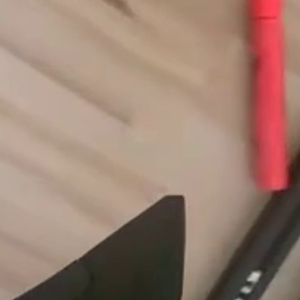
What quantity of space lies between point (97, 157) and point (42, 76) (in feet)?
0.169

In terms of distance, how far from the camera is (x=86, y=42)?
10.66 inches

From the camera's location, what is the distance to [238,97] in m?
0.286

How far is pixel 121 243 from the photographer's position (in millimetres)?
82

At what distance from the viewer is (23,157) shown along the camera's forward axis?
282 mm

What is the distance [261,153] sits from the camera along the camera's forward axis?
11.03 inches

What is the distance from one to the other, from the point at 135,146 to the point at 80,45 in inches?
2.43

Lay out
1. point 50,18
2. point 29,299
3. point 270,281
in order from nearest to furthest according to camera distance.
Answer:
point 29,299 → point 50,18 → point 270,281

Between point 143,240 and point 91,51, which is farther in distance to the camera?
point 91,51

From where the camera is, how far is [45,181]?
0.287 metres

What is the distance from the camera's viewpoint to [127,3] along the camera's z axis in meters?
0.268

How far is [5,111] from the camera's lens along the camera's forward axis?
0.276 meters

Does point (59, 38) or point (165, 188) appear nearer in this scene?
point (59, 38)

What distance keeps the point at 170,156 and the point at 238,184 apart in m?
0.044

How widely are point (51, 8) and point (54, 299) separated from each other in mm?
223

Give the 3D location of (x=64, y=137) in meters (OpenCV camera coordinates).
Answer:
(-0.044, -0.007, 0.282)

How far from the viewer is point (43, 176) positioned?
28.6 cm

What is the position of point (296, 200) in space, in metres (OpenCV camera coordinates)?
(0.082, 0.028, 0.281)

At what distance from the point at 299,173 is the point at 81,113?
4.88 inches

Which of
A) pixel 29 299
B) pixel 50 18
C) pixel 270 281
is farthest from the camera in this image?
pixel 270 281

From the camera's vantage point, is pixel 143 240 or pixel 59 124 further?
pixel 59 124

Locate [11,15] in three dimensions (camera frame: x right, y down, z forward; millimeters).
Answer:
(-67, -67, 265)
